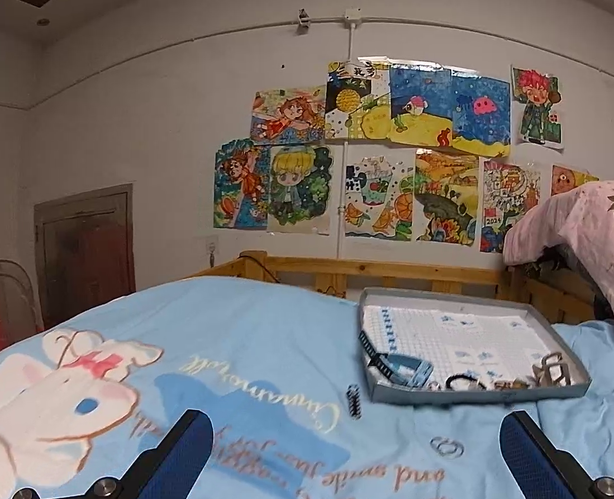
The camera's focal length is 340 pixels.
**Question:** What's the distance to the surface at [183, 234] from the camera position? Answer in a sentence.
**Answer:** The camera is separated from the surface at [183, 234] by 148.0 centimeters.

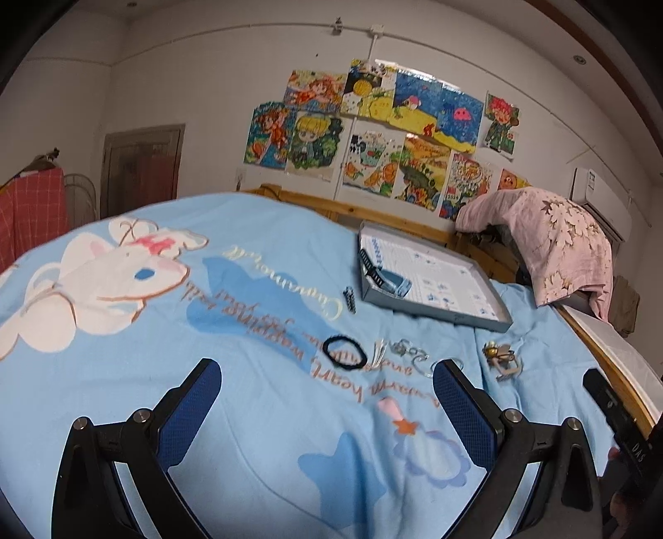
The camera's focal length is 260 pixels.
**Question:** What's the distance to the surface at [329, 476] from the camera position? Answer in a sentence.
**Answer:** The camera is separated from the surface at [329, 476] by 15.8 centimeters.

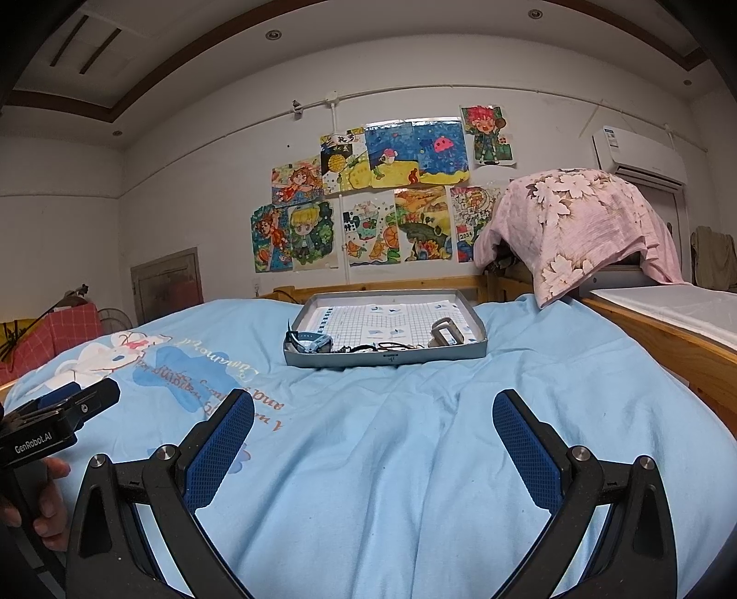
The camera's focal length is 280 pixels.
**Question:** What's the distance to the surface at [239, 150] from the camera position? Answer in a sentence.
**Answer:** The camera is separated from the surface at [239, 150] by 139.8 centimeters.

